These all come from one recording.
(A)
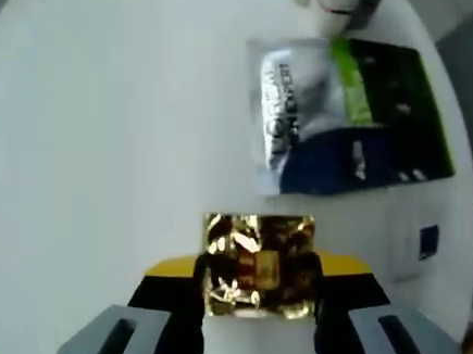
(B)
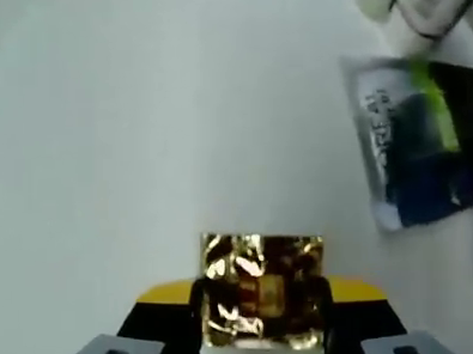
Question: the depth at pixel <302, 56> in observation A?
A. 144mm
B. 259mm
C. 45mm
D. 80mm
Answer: A.

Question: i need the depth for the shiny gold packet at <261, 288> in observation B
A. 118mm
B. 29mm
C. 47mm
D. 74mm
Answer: A.

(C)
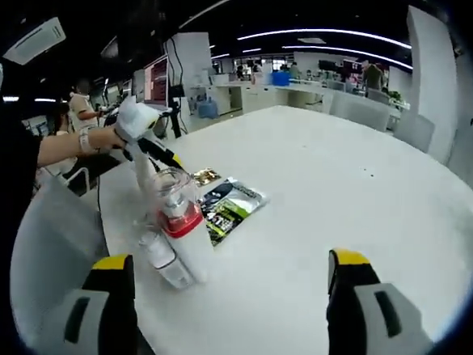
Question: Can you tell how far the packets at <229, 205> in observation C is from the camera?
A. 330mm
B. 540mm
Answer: A.

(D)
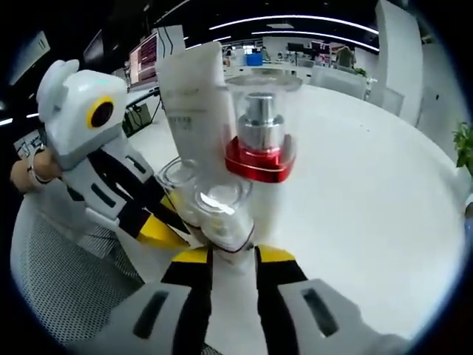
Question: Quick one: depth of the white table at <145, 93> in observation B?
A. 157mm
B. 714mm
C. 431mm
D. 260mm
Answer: A.

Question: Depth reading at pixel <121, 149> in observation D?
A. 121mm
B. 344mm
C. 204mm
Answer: A.

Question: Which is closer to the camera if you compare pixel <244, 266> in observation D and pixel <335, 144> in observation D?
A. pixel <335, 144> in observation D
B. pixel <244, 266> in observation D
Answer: B.

